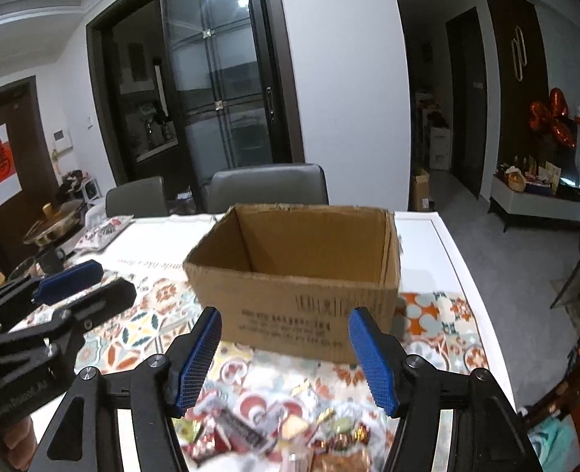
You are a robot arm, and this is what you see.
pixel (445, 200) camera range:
2200 mm
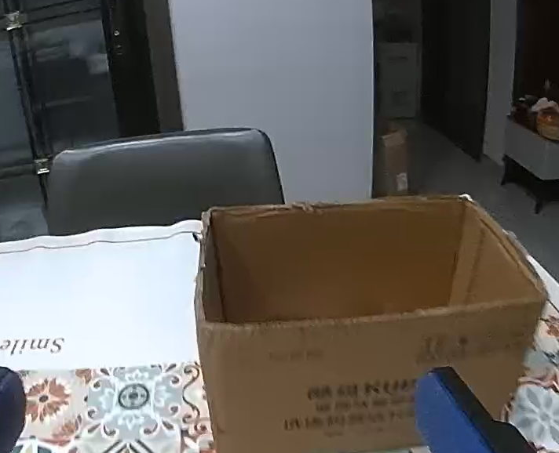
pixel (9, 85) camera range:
1339 mm
